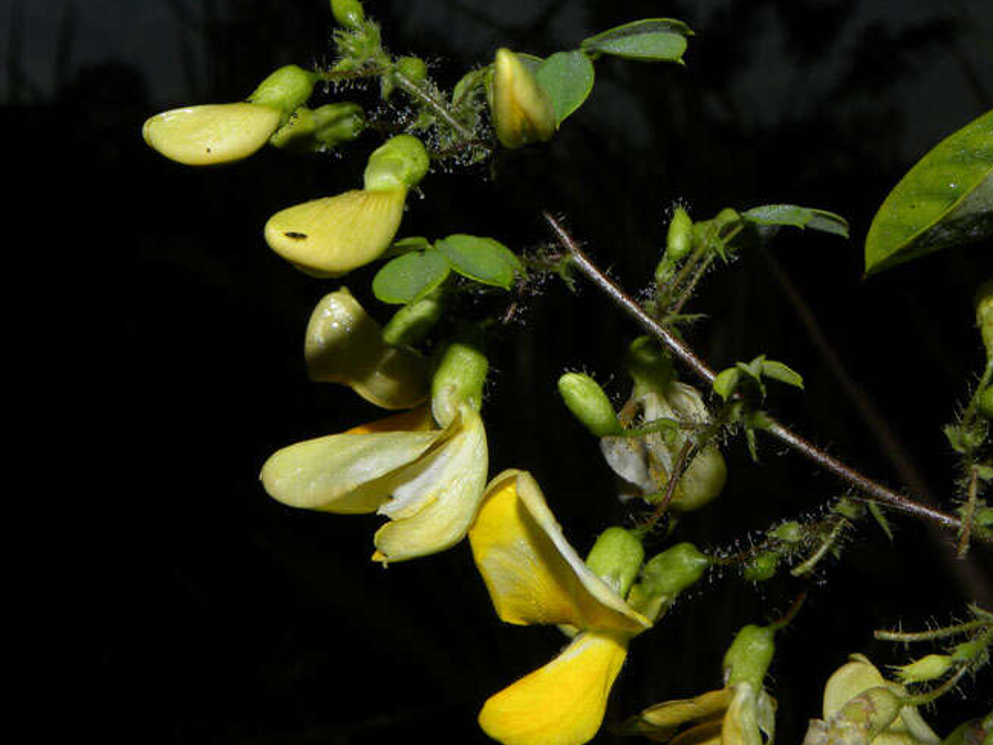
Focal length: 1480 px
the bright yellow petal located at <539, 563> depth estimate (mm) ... 103
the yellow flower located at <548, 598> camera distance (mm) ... 106
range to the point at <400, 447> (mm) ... 109
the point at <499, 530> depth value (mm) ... 102
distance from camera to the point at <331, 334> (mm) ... 111
